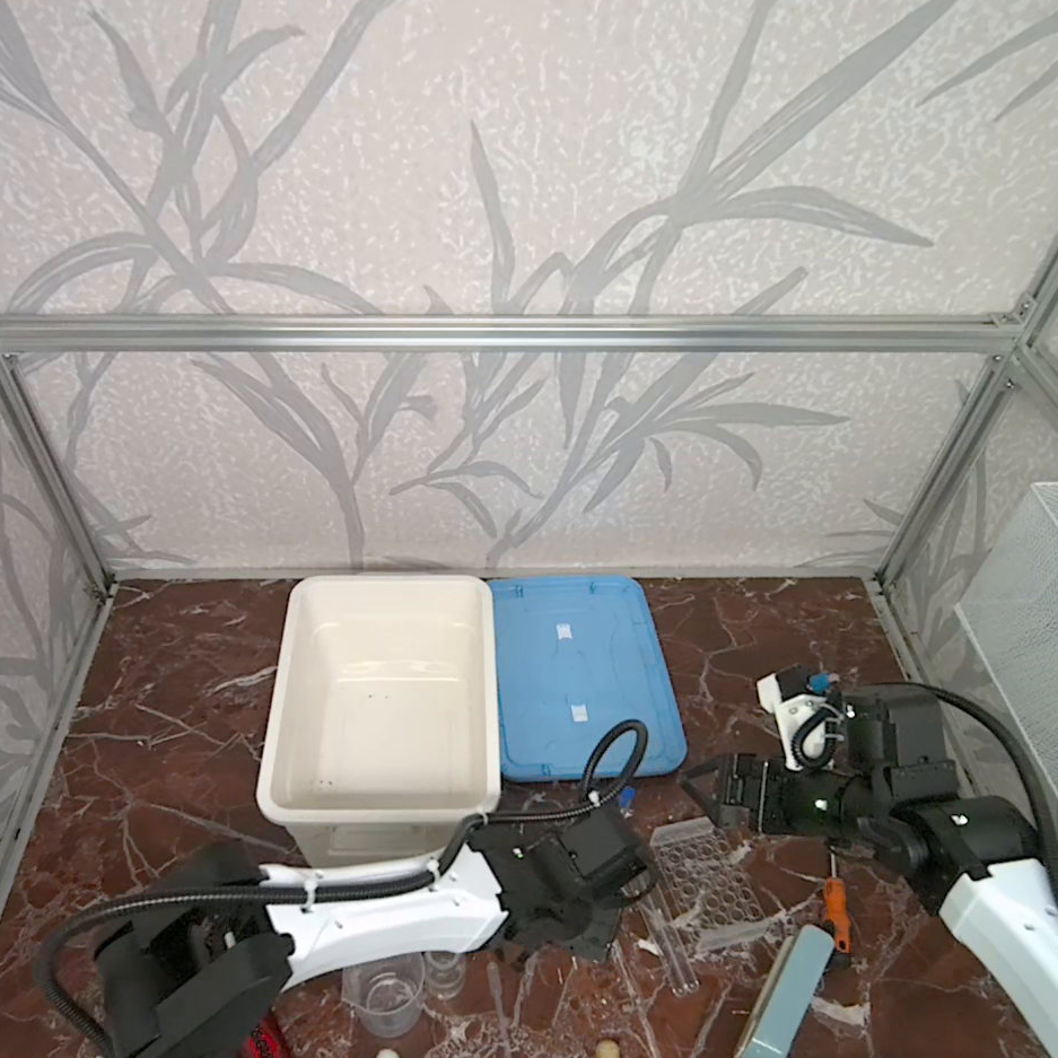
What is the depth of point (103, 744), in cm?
105.0
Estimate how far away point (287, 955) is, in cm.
45.2
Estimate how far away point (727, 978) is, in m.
0.867
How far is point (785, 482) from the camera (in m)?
1.169
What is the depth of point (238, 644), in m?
1.158
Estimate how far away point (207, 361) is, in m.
1.014
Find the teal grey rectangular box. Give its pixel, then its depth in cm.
(799, 971), 81.5 cm
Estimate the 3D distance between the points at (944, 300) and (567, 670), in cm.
62.0
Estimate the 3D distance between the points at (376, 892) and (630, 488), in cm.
81.4
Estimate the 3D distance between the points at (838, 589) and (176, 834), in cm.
97.4
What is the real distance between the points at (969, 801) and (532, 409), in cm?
69.9
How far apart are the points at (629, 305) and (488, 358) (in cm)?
17.6
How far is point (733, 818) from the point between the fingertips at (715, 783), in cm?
9.2
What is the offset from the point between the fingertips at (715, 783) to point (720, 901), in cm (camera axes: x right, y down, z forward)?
3.3, 14.1, 8.7
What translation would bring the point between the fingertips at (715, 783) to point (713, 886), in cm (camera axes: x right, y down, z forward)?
3.1, 13.1, 10.7
